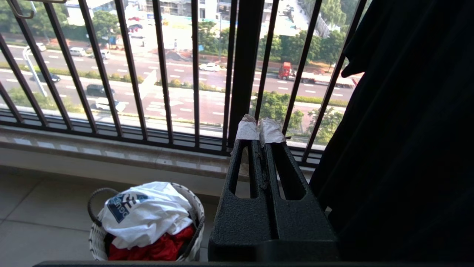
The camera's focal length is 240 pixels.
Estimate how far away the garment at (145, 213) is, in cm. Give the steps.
True size ~ 19.9 cm
Endpoints: (135, 186), (156, 240)
Size in pixels = sqrt((156 - 135)**2 + (240 - 186)**2) = 58 px
Depth = focal length * true size / size in pixels = 240 * 19.9 / 58 = 82.3 cm
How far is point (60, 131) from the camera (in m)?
1.184
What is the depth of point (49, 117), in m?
1.195
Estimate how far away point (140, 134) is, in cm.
118.8
